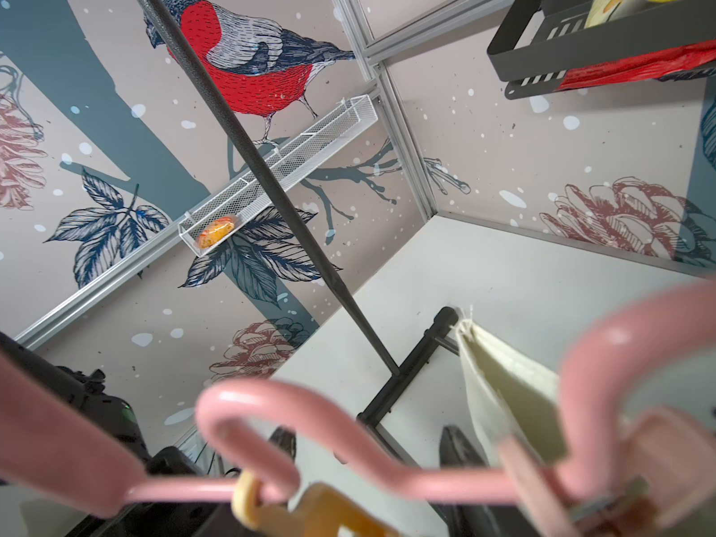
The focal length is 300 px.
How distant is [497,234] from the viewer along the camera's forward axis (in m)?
0.687

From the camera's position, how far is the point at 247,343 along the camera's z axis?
0.758 meters

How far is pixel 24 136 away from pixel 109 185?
4.52 inches

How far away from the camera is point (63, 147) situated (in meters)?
0.504

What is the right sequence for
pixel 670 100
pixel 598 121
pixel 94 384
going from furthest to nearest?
pixel 598 121 > pixel 670 100 > pixel 94 384

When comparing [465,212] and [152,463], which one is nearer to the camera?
[152,463]

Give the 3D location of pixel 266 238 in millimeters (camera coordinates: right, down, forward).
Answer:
(-214, -67, 712)

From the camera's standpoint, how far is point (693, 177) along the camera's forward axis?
41.1 cm

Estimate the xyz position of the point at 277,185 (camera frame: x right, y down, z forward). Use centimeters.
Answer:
(-8.6, -8.3, 32.4)

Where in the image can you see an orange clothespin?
[327,511]

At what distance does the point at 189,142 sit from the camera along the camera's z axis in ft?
1.928

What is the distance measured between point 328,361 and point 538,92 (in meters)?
0.574

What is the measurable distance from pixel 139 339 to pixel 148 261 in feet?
0.551

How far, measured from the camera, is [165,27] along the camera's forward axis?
9.60 inches

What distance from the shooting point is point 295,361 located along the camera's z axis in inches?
28.63

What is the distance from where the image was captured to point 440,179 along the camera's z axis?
0.817 m

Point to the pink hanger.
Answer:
[257, 408]

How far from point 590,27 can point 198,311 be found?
2.474 feet
